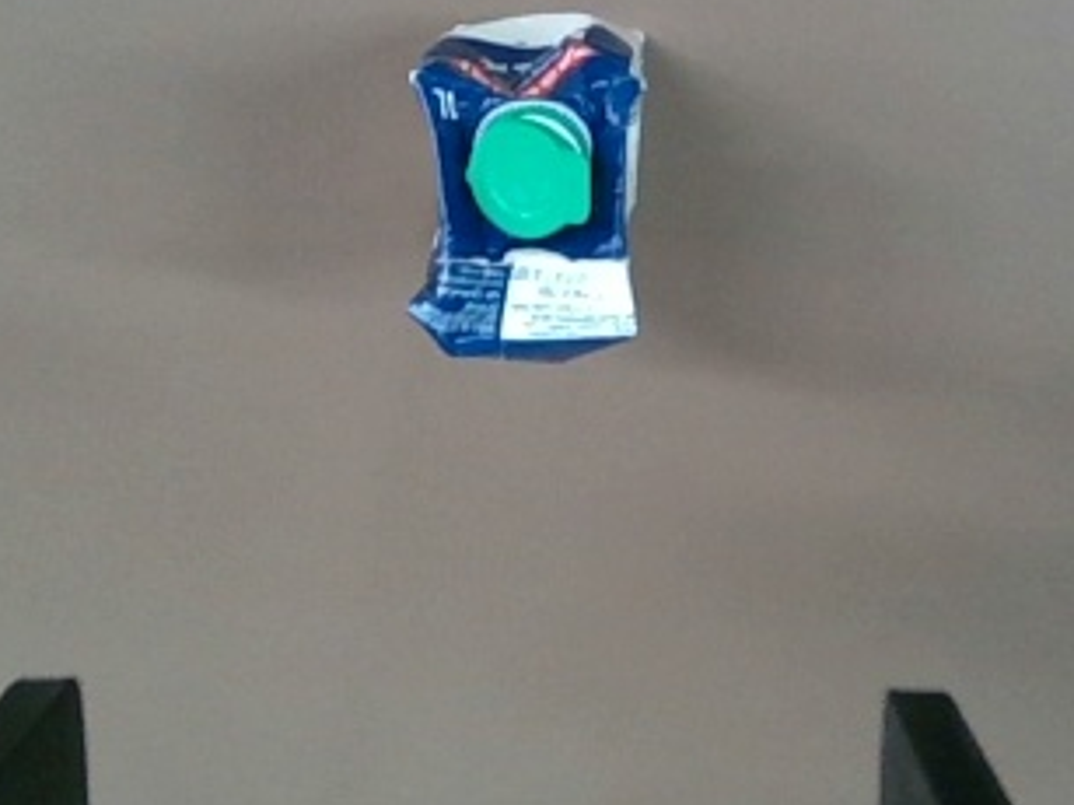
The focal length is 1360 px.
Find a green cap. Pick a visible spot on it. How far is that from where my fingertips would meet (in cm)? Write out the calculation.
Where the fingertips would meet: at (497, 722), depth ≈ 16.4 cm
Green cap: at (526, 162), depth ≈ 33.8 cm
Forward = object depth − fingertip depth = 33.8 − 16.4 = 17.4 cm
Right of the fingertips ≈ -0.4 cm
Down from the fingertips ≈ -7.6 cm
Distance = √(forward² + right² + down²) = √(17.4² + (-0.4)² + (-7.6)²) = 19.0 cm
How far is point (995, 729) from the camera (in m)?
0.580
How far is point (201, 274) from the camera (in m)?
0.552
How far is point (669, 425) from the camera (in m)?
0.558
